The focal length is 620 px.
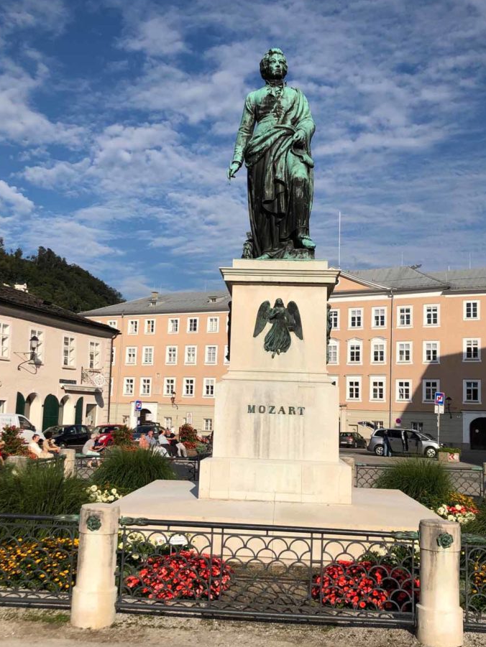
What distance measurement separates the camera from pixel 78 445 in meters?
34.5

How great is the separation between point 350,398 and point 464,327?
1153 centimetres

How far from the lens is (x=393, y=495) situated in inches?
392

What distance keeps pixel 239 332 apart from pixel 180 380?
181 feet

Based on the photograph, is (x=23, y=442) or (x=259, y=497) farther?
(x=23, y=442)

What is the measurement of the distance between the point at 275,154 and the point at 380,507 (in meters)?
5.47

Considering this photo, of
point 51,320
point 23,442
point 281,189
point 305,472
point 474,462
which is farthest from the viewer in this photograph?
point 51,320

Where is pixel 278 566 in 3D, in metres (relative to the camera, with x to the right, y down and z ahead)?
(0.40, 2.70, 6.92)

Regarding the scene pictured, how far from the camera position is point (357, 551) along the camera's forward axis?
6906 mm

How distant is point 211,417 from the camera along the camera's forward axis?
61.4 meters

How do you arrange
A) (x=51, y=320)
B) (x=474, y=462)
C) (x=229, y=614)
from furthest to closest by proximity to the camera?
(x=51, y=320) > (x=474, y=462) > (x=229, y=614)

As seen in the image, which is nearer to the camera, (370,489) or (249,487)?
(249,487)

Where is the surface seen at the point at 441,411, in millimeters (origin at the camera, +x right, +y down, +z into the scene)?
(11023, 4881, 34676)

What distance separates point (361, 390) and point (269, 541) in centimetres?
5065

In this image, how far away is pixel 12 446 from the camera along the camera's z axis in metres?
15.6

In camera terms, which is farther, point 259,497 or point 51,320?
point 51,320

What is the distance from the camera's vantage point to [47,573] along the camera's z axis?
604 cm

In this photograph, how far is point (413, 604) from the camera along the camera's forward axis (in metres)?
5.42

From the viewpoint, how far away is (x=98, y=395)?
4524cm

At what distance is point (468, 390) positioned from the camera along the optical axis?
50.8 metres

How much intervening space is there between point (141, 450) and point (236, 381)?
4.53m

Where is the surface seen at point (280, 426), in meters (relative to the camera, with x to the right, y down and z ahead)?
(0.51, 1.42, 8.54)

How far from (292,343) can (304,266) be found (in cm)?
113
